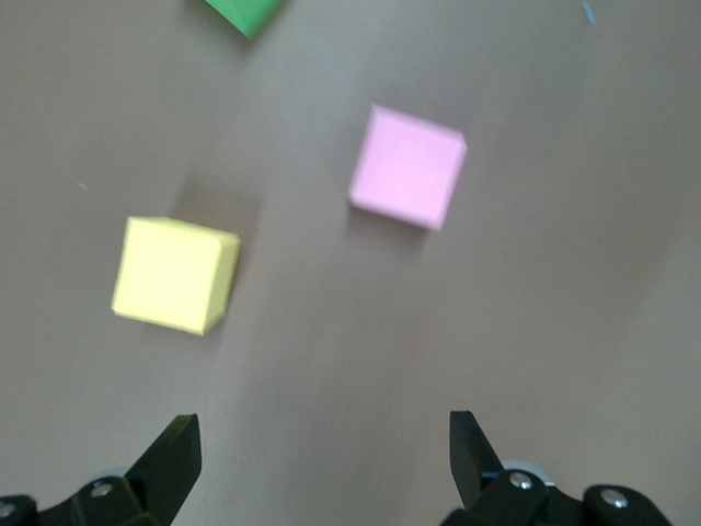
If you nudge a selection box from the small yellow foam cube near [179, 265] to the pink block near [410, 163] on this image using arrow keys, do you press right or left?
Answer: Right.
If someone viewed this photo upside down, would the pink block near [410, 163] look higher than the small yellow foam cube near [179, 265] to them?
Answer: No.
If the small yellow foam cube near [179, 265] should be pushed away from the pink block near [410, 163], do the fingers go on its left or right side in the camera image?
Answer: Right.
